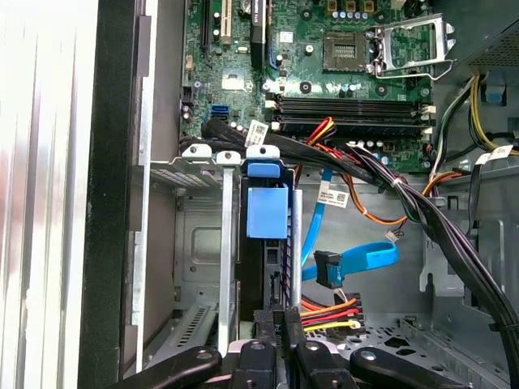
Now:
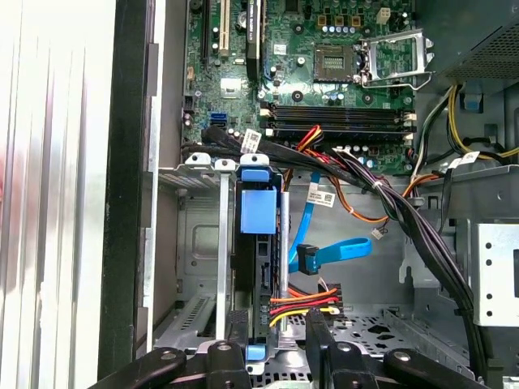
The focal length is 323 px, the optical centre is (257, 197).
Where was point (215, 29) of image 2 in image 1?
[216, 14]
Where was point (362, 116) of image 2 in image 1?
[375, 109]
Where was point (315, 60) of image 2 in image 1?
[325, 48]
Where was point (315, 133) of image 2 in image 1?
[327, 126]
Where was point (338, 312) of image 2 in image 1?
[359, 326]
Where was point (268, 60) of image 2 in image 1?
[273, 48]
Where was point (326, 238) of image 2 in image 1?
[337, 242]
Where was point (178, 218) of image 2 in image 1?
[176, 220]
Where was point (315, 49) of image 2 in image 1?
[324, 36]
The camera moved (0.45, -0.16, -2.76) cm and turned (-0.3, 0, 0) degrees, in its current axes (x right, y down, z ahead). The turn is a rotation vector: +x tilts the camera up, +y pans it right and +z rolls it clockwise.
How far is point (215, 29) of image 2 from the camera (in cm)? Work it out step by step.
In image 1: (216, 14)
Lens distortion: small
With the camera's turn undone = (216, 14) rotated by (0.3, 0, 0) degrees = (216, 12)
Disparity in y = 12 - 29 = -17 px
Pixels from centre = 12 - 197 = -185 px
Depth = (focal length · move down - pixels from centre · move ahead) / disparity = (323 · (-0.16) - (-185) · (-2.76)) / (-17) = (-51.68 - 510.6) / (-17) = -562.28 / (-17) = 33.1 cm
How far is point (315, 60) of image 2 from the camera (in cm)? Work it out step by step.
In image 1: (325, 48)
Lens distortion: small
With the camera's turn undone = (325, 48) rotated by (0.3, 0, 0) degrees = (325, 46)
Disparity in y = 46 - 60 = -14 px
Pixels from centre = 46 - 197 = -151 px
Depth = (focal length · move down - pixels from centre · move ahead) / disparity = (323 · (-0.16) - (-151) · (-2.76)) / (-14) = (-51.68 - 416.76) / (-14) = -468.44 / (-14) = 33.5 cm
